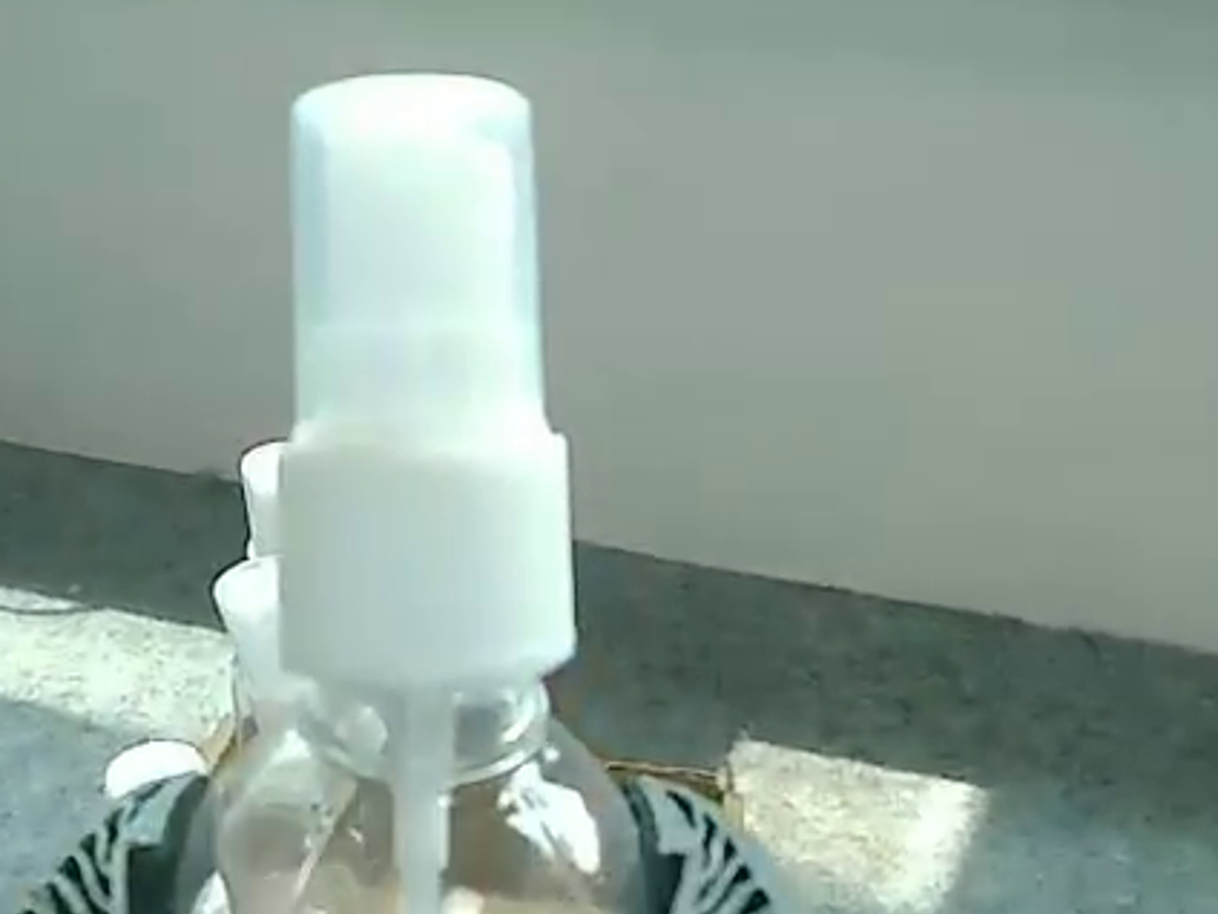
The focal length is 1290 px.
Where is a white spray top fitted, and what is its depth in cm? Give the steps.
Position in the image: (420, 478)
Edge pixels: (297, 382), (541, 382)
Apparent span = 541 - 297 = 244 px
Actual span ~ 1.9 cm
Depth = focal length * actual span / apparent span = 1290 * 1.9 / 244 = 10.0 cm
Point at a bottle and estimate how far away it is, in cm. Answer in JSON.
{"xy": [420, 760], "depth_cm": 10.1}
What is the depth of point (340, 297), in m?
0.096
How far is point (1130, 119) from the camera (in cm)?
39.3
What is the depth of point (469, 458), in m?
0.097
